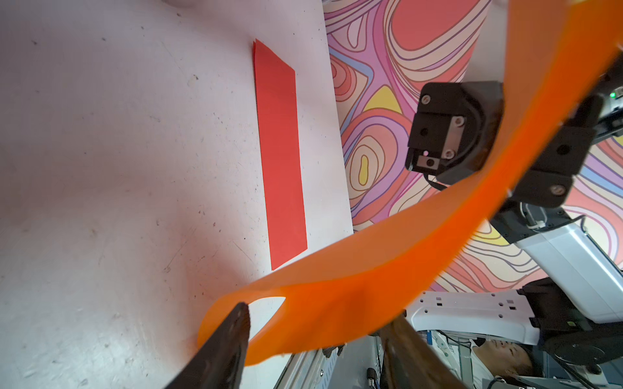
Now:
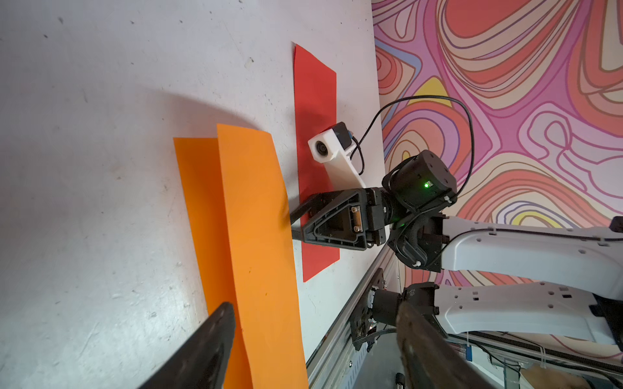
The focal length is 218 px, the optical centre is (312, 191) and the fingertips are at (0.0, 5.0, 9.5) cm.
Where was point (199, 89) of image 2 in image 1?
[132, 114]
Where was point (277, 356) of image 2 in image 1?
out of view
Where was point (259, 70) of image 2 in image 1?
[205, 88]
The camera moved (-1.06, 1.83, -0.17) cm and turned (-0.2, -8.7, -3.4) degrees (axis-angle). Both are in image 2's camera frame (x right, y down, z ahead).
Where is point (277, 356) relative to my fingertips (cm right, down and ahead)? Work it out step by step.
In image 1: out of view, so can't triangulate
Depth by eye ≈ 19.5 cm
Right of the camera ≈ -3.1 cm
Down from the camera ≈ 13.9 cm
Offset = (right, down, depth) - fingertips = (-3.1, 13.9, 19.5) - (0.0, 5.0, 9.5) = (-3.1, 8.9, 10.0) cm
Between the fingers? no
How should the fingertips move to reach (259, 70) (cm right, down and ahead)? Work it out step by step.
In image 1: (205, 88)
Lens distortion: small, but non-square pixels can throw off triangulation
Depth by eye ≈ 23.4 cm
Right of the camera ≈ -5.7 cm
Down from the camera ≈ -12.2 cm
Offset = (right, down, depth) - fingertips = (-5.7, -12.2, 23.4) - (0.0, 5.0, 9.5) = (-5.7, -17.2, 13.9) cm
Between the fingers? no
